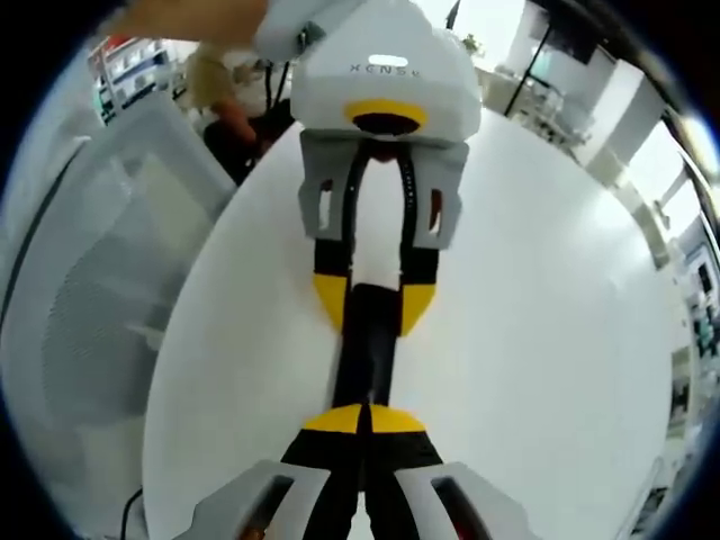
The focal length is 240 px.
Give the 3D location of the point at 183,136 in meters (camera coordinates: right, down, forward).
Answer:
(-0.175, -0.150, 0.148)

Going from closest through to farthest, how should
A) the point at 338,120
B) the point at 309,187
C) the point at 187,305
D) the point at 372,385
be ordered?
the point at 338,120, the point at 309,187, the point at 372,385, the point at 187,305

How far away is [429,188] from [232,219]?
0.628ft

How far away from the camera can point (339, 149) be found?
0.364ft

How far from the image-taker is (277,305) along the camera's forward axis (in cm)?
18.0

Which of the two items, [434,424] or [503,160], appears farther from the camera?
[503,160]

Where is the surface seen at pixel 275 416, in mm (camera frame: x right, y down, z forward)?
(-63, 93, 147)

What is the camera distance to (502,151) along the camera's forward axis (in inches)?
12.65

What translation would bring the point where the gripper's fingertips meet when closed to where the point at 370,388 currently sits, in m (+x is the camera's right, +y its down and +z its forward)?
(-0.006, 0.011, 0.021)

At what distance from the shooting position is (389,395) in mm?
157

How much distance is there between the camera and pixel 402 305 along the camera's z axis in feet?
0.496

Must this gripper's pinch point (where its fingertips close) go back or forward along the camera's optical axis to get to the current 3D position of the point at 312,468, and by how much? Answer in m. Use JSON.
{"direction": "back", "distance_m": 0.076}

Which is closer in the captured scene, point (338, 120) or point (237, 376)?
point (338, 120)

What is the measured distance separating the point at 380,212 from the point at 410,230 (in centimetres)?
10.3

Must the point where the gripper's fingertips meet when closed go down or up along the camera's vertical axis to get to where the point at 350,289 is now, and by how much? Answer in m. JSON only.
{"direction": "up", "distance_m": 0.055}

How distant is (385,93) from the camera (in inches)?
2.00

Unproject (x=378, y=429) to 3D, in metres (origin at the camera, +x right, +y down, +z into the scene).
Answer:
(0.006, 0.053, 0.079)

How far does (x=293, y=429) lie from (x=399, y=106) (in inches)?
7.44

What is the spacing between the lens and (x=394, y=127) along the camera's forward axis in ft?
0.213

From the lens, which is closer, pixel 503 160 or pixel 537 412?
pixel 537 412

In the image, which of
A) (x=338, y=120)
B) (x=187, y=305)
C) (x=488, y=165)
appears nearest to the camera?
(x=338, y=120)

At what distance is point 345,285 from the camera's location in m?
0.149

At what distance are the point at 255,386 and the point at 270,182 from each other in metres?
0.207

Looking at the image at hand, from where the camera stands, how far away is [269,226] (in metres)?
0.208

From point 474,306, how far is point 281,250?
0.177 m

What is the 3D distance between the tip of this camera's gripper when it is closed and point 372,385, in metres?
0.024

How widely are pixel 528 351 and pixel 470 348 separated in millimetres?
69
